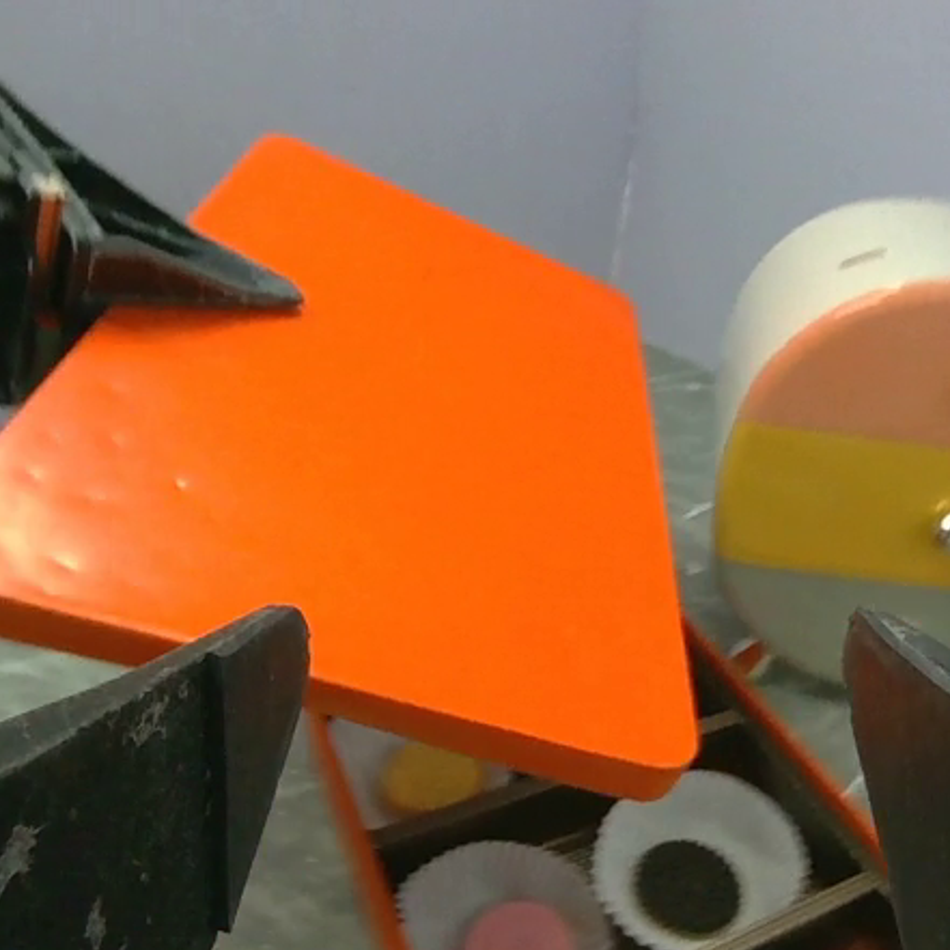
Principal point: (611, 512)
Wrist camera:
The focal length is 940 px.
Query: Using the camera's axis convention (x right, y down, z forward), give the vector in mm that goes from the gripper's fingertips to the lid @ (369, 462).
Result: (-71, -35, 149)
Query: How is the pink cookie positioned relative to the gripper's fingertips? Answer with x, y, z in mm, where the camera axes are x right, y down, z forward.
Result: (-32, 161, 241)
